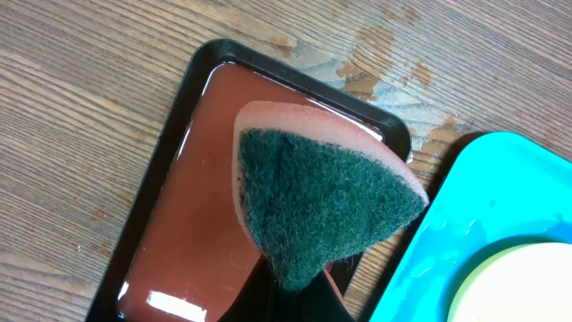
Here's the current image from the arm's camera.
<question>What's the depth of the spot at <522, 189> in this frame in inches? No need to be exact. Spell it out.</question>
<answer>Eleven inches.</answer>
<question>What's the depth of the spot at <290, 63> in this frame in inches? No need to be exact. Spell it out.</question>
<answer>Ten inches.</answer>
<question>What's the depth of the spot at <414, 41> in this frame in inches? No need to be exact. Spell it out.</question>
<answer>Eleven inches.</answer>
